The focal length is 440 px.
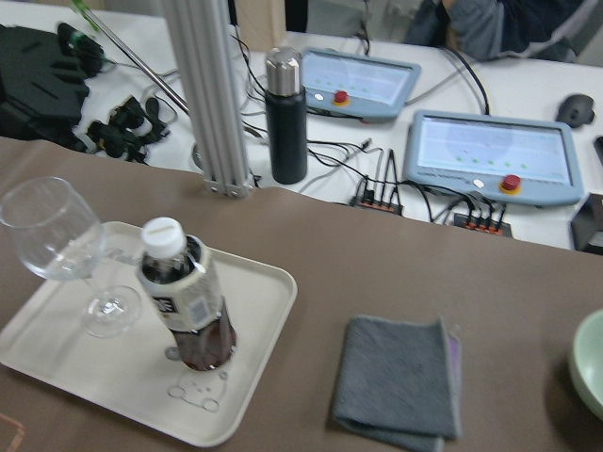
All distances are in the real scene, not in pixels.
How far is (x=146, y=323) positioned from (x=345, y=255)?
26.2 cm

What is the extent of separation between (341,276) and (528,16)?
2.721ft

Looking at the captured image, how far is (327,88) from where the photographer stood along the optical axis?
965 mm

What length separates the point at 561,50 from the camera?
1.054m

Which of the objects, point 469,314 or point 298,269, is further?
point 298,269

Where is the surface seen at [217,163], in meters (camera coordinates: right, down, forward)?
(-0.119, -0.086, 0.608)

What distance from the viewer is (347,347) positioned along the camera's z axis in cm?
48.5

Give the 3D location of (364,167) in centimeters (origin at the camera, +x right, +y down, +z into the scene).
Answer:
(11.8, -11.1, 83.9)

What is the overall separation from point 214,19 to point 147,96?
0.642 m

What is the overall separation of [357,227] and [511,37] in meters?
0.723

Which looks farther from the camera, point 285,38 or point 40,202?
point 285,38

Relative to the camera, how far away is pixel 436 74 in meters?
1.039

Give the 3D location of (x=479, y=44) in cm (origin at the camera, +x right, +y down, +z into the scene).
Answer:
(42.1, -43.0, 103.8)

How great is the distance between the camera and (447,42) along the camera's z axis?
113.2 cm

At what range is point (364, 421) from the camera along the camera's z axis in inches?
16.91

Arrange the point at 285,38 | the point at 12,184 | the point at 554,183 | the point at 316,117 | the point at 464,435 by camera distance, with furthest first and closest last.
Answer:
the point at 285,38 → the point at 316,117 → the point at 554,183 → the point at 12,184 → the point at 464,435

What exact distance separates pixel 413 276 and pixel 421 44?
0.900 m

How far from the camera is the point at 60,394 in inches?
18.54

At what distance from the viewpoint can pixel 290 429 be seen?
442mm

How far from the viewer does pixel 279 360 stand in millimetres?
489

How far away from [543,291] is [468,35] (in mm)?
746

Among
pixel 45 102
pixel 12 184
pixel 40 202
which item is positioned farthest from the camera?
pixel 45 102

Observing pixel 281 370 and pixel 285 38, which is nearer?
pixel 281 370
